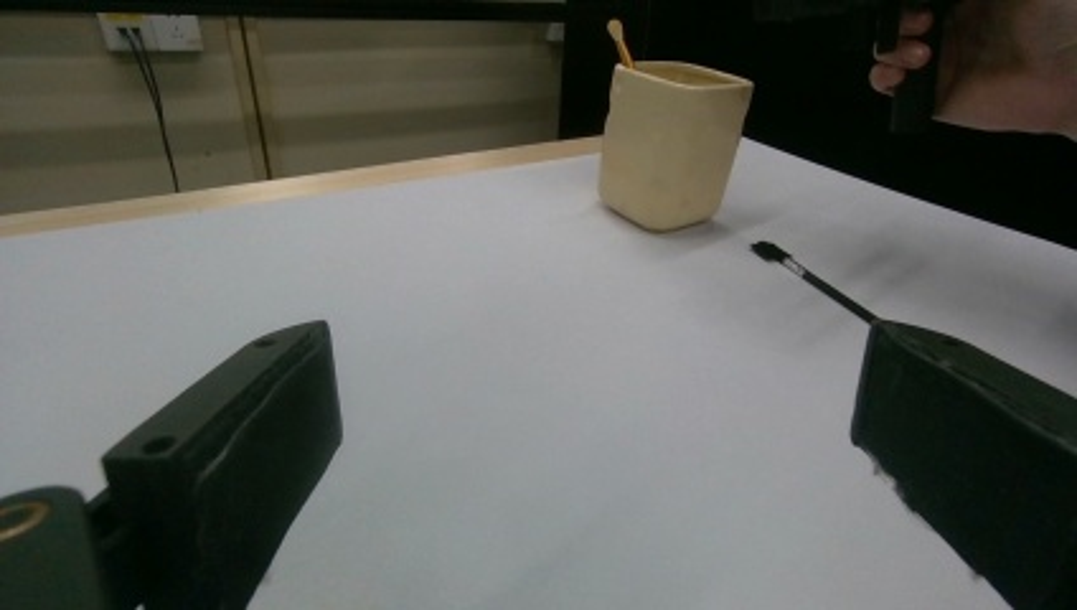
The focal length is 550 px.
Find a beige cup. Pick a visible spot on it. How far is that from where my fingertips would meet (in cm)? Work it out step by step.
Where the fingertips would meet: at (586, 342), depth ≈ 11.4 cm
Beige cup: at (679, 102), depth ≈ 36.9 cm
Ahead = object depth − fingertip depth = 36.9 − 11.4 = 25.5 cm
Right of the fingertips ≈ 8.4 cm
Down from the fingertips ≈ -14.4 cm
Total distance = √(ahead² + right² + down²) = √(25.5² + 8.4² + (-14.4)²) = 30.5 cm
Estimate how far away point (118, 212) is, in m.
0.423
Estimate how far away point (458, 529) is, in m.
0.199
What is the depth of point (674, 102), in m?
0.371
